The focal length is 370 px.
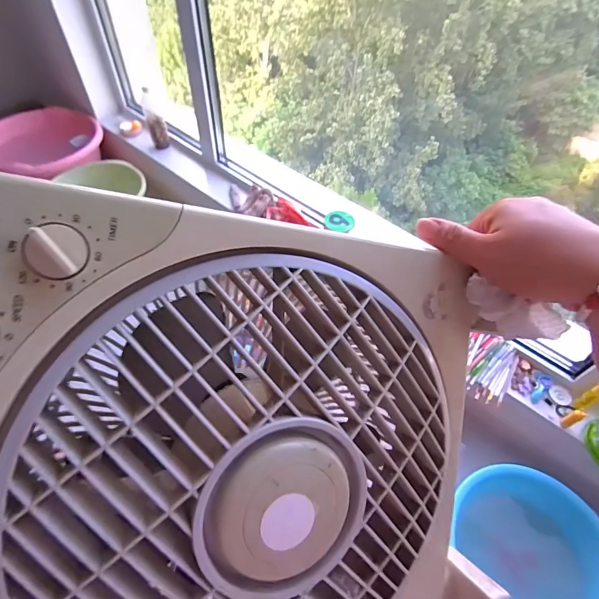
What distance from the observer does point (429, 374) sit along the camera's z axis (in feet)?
0.867

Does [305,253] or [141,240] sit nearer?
[141,240]

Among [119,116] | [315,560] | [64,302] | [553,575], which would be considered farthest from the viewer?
[119,116]

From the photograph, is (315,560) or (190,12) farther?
(190,12)

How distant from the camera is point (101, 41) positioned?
1.481m

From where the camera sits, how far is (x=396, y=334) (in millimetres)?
249

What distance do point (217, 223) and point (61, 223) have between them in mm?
73

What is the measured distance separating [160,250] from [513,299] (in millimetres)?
230

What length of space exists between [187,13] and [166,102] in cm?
81.5

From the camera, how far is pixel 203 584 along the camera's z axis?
187 millimetres

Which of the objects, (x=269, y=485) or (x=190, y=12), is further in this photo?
(x=190, y=12)

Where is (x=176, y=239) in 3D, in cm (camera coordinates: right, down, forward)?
(-6.4, -3.1, 19.2)

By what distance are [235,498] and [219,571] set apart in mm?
40

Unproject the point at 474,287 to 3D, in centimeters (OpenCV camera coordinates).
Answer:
(12.7, -0.8, 26.9)

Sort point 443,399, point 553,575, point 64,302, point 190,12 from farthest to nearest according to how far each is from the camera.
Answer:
point 190,12 > point 553,575 > point 443,399 > point 64,302

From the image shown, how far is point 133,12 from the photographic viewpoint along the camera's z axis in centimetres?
150.7

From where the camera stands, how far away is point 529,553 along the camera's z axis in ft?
2.740

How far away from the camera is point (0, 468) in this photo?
0.552 feet

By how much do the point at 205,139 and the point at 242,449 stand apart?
1.372 metres

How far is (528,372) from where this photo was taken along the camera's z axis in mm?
919

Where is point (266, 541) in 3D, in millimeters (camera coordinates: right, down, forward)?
(-17, 125, 190)

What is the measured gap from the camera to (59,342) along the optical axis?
0.571ft

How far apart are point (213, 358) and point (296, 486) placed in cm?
8.1
